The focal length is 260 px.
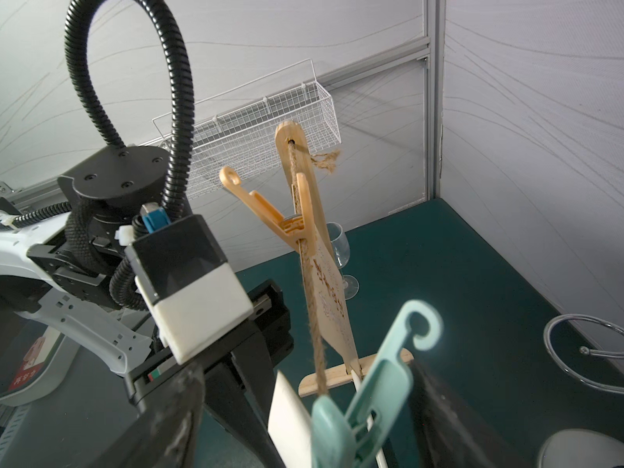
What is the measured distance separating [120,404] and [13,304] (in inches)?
14.65

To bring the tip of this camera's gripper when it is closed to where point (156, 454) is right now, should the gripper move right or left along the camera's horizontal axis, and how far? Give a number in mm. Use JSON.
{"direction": "left", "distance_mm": 37}

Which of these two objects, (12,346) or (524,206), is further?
(12,346)

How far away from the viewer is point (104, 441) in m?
0.539

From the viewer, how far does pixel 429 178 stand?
0.759 meters

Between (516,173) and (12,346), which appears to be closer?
(516,173)

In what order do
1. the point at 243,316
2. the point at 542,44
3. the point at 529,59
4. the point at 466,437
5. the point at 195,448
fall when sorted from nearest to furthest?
the point at 466,437, the point at 195,448, the point at 243,316, the point at 542,44, the point at 529,59

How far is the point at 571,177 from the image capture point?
39.9cm

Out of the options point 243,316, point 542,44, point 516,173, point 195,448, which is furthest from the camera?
point 516,173

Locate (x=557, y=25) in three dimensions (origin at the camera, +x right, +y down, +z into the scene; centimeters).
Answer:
(31.8, -25.4, 34.7)

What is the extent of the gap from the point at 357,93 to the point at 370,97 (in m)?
0.036

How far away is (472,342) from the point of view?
1.686ft

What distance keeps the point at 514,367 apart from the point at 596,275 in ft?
0.604

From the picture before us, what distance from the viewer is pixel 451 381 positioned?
480mm

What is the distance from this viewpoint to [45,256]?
0.229 m

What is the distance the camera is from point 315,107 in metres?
0.580

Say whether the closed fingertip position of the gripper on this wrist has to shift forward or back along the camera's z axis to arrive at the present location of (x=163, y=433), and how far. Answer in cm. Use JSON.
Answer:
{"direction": "back", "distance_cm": 2.7}

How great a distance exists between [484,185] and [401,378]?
643 millimetres

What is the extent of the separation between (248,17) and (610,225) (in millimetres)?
652

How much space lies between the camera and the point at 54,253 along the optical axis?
230mm

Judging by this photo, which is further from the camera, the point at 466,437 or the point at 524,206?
the point at 524,206

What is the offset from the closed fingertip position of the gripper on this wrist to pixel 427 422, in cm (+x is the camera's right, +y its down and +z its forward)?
(3.8, 0.5, -1.4)

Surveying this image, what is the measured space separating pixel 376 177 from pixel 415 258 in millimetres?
227

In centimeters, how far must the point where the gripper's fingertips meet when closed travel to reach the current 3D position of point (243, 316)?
4.3

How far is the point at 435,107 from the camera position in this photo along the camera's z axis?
63.8 cm

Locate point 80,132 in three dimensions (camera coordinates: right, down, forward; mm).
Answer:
(-486, -199, 528)

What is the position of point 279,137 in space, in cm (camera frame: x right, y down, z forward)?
(-2.6, -7.2, 20.7)
